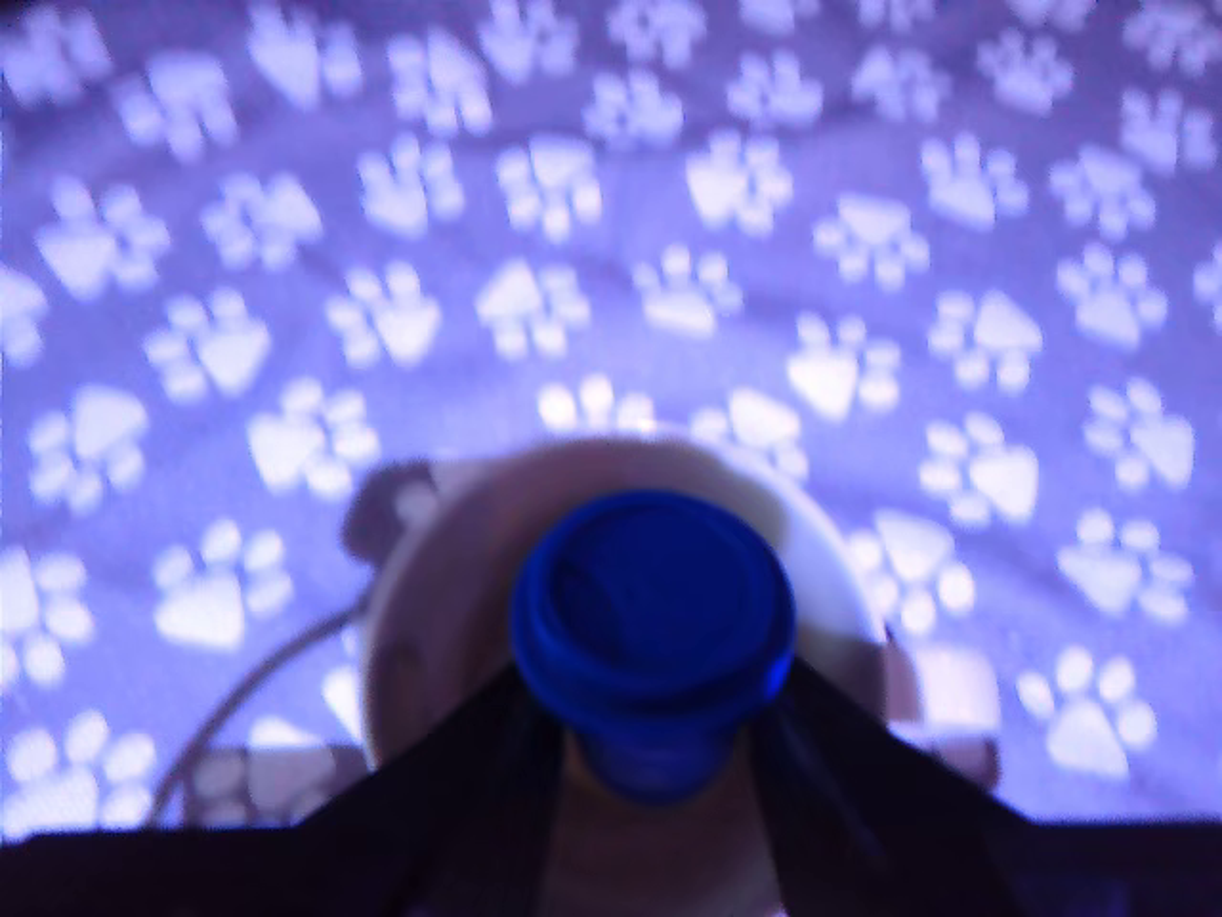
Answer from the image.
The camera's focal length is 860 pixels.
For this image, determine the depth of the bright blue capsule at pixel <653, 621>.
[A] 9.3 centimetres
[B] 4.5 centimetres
A
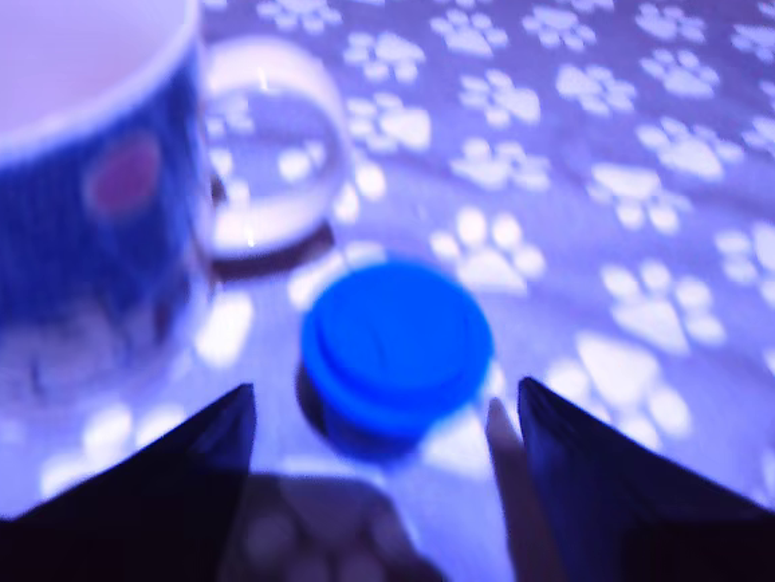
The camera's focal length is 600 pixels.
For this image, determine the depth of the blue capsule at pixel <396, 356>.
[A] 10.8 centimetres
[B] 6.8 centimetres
A
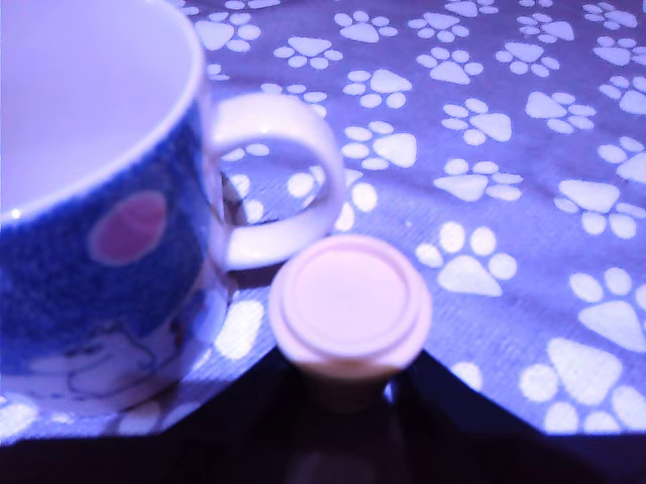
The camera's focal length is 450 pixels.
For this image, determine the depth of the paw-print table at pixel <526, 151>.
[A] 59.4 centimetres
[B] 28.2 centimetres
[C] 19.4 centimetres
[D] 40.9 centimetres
C
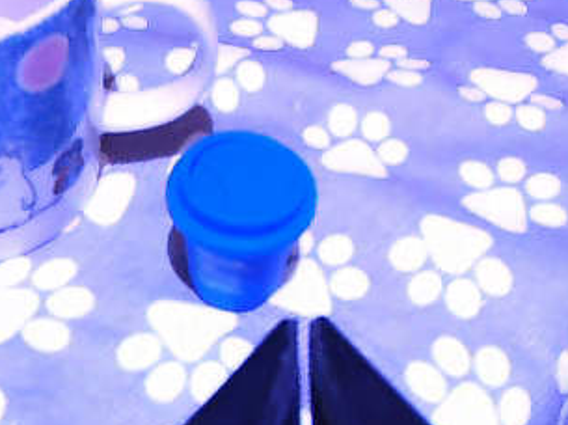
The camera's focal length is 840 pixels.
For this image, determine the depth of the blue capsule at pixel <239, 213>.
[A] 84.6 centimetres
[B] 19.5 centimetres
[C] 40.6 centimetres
B
